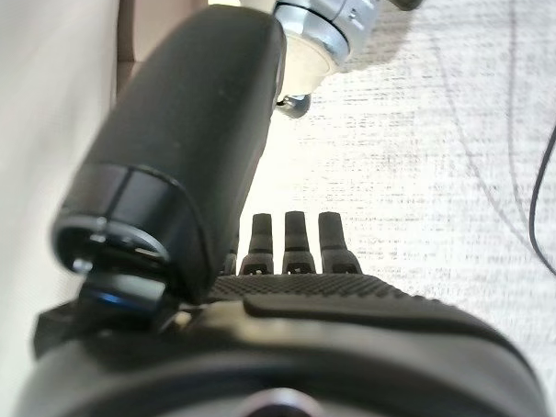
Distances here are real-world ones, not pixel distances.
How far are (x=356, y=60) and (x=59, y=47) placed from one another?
0.476 metres

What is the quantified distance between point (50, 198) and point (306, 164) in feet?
1.422

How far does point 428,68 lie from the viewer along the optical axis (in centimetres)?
53.3

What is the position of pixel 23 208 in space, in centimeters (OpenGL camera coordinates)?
(-28.6, 0.1, -28.6)

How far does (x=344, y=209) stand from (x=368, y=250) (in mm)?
98

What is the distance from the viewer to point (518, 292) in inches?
22.83

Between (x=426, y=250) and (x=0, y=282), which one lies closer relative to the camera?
(x=0, y=282)

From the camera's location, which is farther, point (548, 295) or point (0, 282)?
point (548, 295)

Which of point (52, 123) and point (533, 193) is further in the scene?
point (533, 193)

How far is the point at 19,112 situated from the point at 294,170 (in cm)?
43.9

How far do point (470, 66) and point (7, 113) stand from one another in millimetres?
698

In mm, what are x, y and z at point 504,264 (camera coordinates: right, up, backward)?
(433, -107, -574)

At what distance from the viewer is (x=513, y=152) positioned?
0.544 meters

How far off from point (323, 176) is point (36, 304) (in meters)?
0.503

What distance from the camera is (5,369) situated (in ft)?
0.961

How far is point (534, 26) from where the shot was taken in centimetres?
50.9

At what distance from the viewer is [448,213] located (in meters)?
0.569

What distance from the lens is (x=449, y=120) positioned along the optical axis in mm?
544

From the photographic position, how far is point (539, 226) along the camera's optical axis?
0.560 metres

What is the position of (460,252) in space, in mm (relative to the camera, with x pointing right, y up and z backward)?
(353, -85, -578)

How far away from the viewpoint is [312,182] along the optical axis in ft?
1.911
